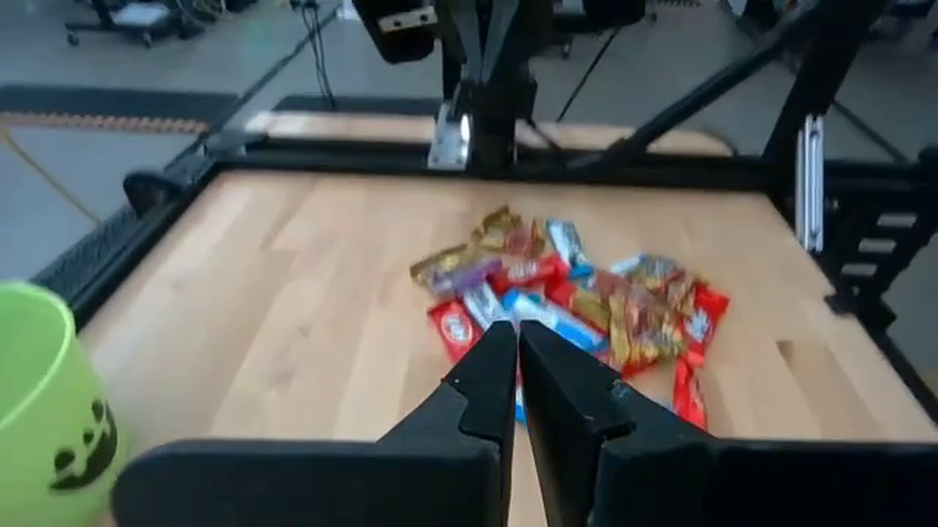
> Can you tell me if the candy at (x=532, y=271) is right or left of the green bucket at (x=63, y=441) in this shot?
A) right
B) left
A
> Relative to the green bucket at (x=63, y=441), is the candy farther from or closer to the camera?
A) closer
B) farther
B
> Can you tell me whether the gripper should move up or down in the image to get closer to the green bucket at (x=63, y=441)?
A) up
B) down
B
